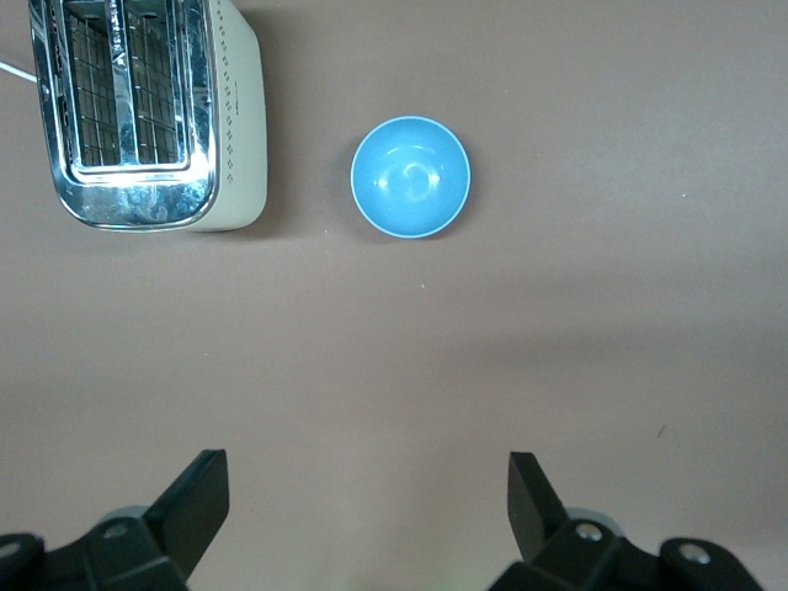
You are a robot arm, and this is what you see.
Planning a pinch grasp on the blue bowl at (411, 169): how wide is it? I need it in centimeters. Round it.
14
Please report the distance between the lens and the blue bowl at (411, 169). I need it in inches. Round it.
22
